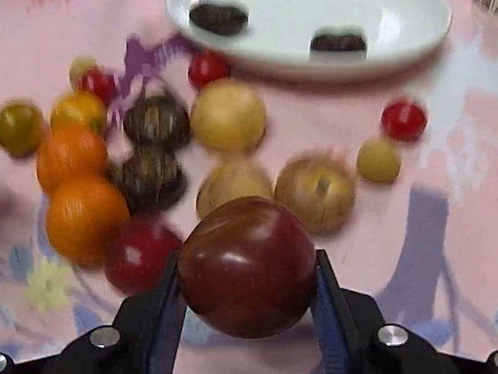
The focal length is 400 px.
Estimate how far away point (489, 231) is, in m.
0.19
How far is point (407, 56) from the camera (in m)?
0.25
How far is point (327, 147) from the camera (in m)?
0.24
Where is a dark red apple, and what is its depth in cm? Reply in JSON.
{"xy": [248, 267], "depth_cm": 9.4}
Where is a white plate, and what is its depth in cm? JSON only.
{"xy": [410, 0], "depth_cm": 34.4}
